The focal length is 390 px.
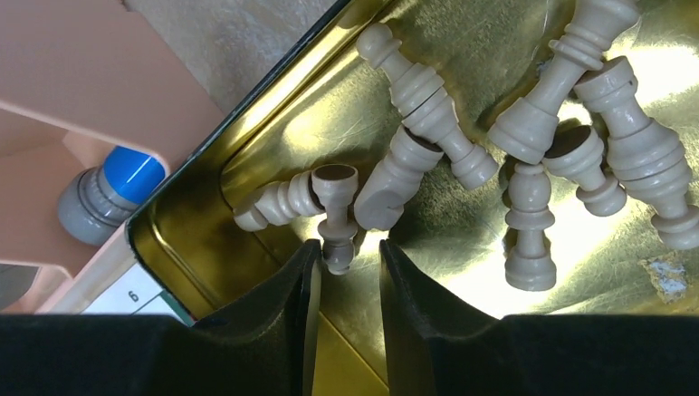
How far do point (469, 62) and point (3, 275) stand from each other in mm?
206

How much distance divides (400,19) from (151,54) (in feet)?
0.301

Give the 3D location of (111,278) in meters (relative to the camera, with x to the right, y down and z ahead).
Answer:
(-0.133, 0.045, 0.218)

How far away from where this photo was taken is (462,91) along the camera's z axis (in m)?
0.125

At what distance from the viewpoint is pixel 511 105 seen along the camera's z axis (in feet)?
0.400

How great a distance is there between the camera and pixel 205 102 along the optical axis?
0.154 metres

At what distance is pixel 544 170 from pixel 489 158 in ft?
0.056

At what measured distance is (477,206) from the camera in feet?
0.453

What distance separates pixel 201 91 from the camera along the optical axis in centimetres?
15.6

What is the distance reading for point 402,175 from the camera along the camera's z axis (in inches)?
4.94

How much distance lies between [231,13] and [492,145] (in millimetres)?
103

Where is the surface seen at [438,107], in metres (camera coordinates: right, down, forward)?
(0.026, -0.026, 0.115)

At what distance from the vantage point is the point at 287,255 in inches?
6.78

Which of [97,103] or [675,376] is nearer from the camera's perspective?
[675,376]

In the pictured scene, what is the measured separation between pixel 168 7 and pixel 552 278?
0.168 m

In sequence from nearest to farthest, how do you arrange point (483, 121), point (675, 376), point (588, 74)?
point (675, 376) < point (588, 74) < point (483, 121)

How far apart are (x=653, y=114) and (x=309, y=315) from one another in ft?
0.371

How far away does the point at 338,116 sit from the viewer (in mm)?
141

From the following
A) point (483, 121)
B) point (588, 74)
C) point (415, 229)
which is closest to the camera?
point (588, 74)

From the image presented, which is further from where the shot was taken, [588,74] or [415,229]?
[415,229]

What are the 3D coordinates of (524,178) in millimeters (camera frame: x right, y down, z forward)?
(53, -6, 119)

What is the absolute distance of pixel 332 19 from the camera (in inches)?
3.39

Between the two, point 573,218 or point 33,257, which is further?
point 33,257
